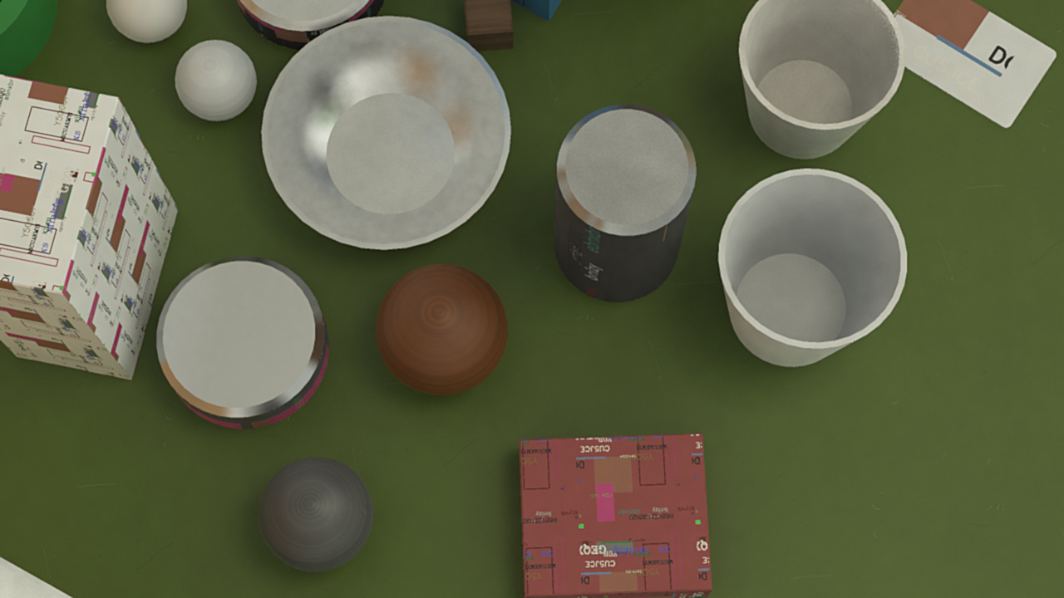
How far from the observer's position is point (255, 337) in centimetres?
100.8

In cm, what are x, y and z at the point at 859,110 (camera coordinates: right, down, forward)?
(17.4, -10.0, 105.8)

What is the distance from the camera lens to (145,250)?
1.01 m

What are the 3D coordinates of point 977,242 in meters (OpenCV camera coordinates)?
(0.236, -0.030, 1.059)

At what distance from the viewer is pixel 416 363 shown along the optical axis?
3.228 ft

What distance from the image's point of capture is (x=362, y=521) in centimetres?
97.5

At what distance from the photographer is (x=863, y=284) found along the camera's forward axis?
101.7 cm

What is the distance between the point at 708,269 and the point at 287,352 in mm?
226

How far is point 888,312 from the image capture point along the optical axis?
955 mm

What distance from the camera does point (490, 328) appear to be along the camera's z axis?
98.9 centimetres

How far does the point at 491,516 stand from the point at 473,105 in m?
0.22

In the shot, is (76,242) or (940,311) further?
(940,311)

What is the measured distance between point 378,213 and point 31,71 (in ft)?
0.68

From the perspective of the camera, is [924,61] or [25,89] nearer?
[25,89]

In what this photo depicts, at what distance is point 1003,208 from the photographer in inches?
41.89

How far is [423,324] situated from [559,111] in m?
0.17

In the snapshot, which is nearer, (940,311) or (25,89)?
(25,89)
